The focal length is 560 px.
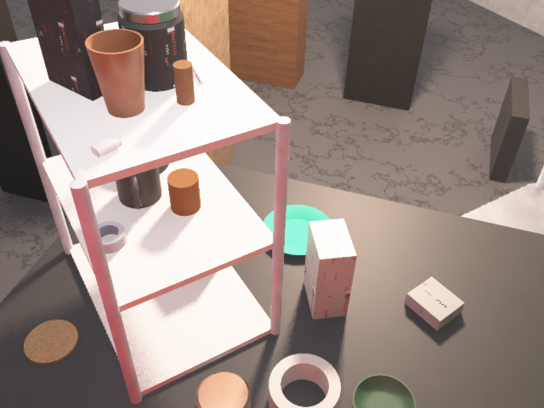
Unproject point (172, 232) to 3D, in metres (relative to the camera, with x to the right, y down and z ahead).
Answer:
(-0.153, 0.044, 0.865)

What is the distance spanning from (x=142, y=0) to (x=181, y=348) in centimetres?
56.3

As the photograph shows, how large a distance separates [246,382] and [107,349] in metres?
0.26

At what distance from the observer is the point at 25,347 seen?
970 millimetres

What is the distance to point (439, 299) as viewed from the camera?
1.03m

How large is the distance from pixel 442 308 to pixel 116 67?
0.70m

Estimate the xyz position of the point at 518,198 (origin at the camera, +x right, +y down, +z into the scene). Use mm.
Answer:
(813, -18, 1827)

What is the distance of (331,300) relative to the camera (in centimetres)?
99.7

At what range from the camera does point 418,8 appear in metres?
2.71

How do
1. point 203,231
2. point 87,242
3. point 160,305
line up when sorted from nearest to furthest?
1. point 87,242
2. point 203,231
3. point 160,305

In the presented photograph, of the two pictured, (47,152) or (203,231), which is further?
(47,152)

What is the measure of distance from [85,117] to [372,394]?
61.3cm

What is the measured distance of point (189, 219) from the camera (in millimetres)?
887

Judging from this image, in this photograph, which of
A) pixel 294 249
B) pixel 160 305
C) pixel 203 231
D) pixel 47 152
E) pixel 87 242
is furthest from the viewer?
pixel 47 152

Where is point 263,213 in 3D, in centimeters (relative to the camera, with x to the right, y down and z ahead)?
(-1.8, 2.2, 124.0)

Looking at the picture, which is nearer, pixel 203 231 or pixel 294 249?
pixel 203 231

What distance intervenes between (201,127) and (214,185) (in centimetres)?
26.5

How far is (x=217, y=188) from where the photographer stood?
0.95 meters

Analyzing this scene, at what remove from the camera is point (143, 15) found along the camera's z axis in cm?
68.4

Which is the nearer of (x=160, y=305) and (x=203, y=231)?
(x=203, y=231)

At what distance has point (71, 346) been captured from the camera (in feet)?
3.19

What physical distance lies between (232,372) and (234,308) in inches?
5.73

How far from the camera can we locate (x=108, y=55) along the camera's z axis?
640 millimetres
